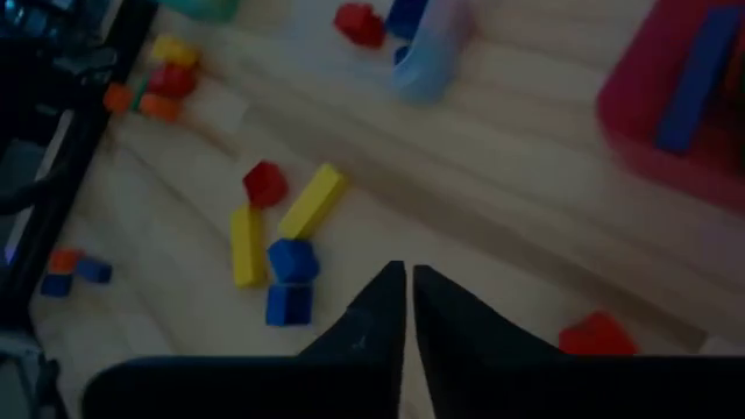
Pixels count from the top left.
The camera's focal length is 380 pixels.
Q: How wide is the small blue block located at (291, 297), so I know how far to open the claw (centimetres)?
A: 4 centimetres
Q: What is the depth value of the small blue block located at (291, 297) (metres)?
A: 0.30 metres
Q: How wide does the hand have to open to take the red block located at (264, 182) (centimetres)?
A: 4 centimetres
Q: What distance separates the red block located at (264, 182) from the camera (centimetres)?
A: 34 centimetres
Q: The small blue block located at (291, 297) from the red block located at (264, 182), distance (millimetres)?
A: 108 millimetres
